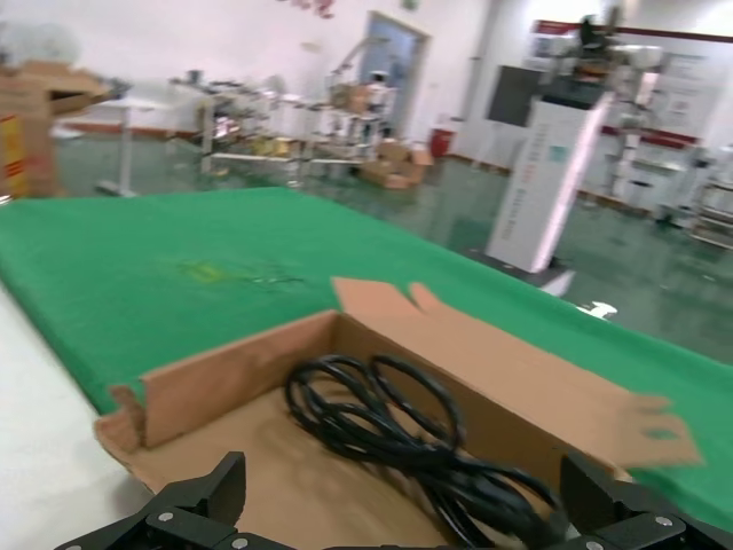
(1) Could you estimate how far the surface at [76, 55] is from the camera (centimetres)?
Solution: 379.4 centimetres
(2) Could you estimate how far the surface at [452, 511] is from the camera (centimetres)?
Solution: 26.5 centimetres
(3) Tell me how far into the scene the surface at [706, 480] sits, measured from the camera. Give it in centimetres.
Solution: 35.8 centimetres
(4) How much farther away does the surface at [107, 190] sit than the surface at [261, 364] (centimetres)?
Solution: 284.5 centimetres
